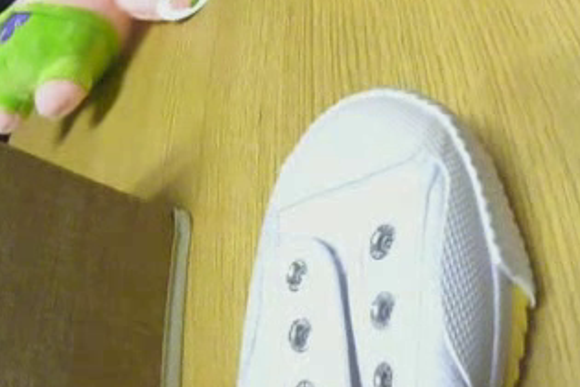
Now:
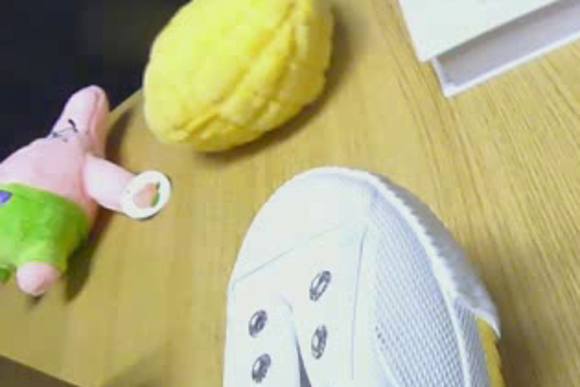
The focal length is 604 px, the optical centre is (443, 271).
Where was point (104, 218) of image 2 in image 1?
[137, 32]
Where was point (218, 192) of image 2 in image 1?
out of view
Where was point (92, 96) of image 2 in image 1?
out of view
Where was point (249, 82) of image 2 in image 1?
out of view
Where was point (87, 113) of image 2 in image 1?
out of view
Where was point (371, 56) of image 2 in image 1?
out of view
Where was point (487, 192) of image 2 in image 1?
out of view
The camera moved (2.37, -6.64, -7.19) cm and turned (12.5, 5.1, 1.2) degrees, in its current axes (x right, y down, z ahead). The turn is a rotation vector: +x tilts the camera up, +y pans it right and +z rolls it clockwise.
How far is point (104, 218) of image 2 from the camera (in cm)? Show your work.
Same point in image 1: (137, 32)
Lens distortion: too large to triangulate
Estimated depth ≈ 50.9 cm
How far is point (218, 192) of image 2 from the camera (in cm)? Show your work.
Same point in image 1: out of view, so can't triangulate
Estimated depth ≈ 42.8 cm
